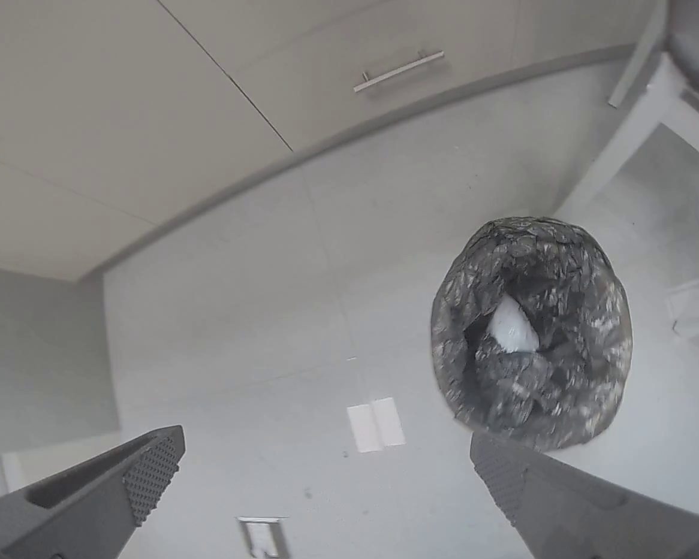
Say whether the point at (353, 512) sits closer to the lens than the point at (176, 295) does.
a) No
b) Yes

b

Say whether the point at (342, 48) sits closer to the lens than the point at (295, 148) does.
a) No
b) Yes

b

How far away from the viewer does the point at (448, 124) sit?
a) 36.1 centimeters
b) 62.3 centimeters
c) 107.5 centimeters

b

